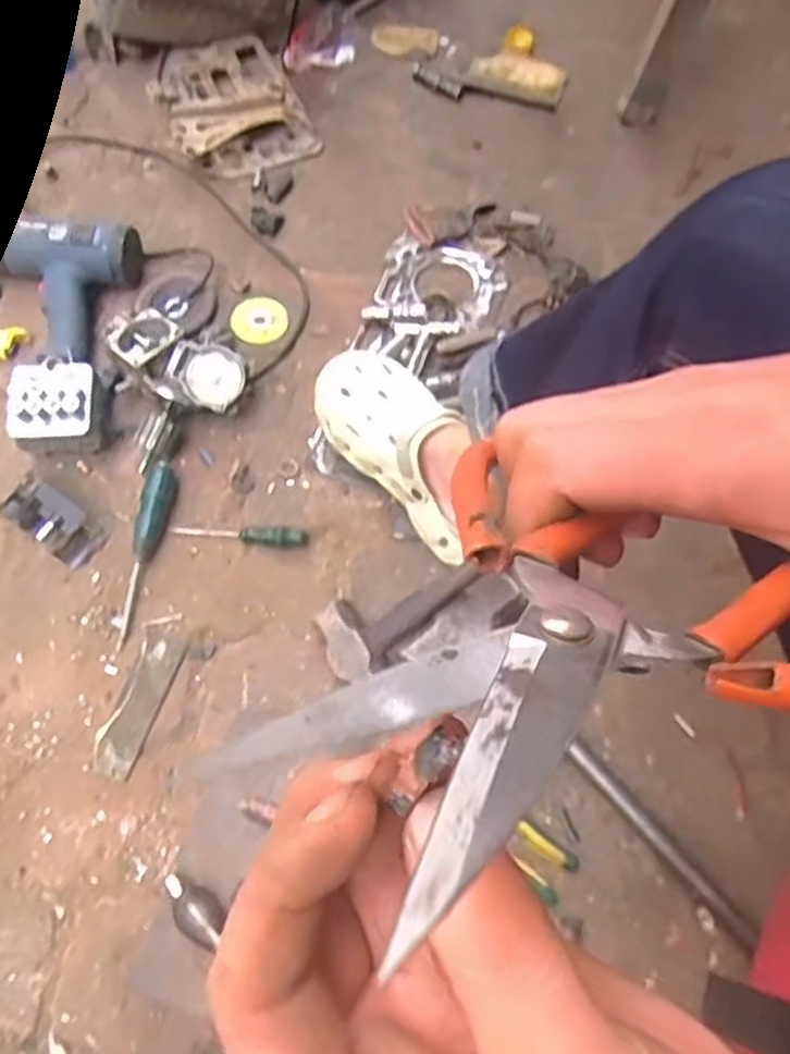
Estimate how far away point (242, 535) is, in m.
0.819
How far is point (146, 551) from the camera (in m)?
0.797
